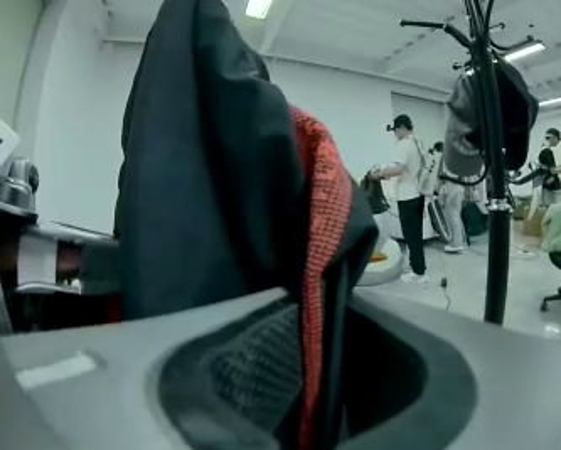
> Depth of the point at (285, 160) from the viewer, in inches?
Approximately 4.2 inches.
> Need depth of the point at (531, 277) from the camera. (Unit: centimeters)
Approximately 186.5 centimeters.
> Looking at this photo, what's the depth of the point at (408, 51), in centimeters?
Approximately 260.1 centimeters.
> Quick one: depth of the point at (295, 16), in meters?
Approximately 2.161 meters.
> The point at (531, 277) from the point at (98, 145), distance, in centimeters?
Approximately 486.1 centimeters.
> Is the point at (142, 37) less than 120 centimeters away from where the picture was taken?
No.
